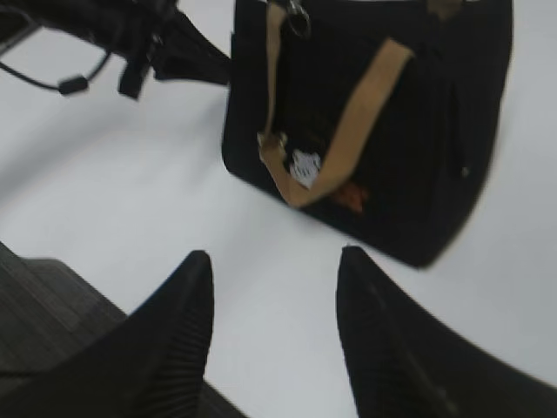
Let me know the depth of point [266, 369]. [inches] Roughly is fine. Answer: About 15 in.
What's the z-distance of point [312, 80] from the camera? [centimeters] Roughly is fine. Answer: About 36 cm.
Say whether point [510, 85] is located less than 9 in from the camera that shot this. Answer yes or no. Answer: No.
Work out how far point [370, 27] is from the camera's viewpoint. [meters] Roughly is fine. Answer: About 0.32 m.
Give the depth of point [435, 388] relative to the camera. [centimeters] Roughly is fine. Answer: About 6 cm.
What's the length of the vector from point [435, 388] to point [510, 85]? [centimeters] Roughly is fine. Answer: About 54 cm.
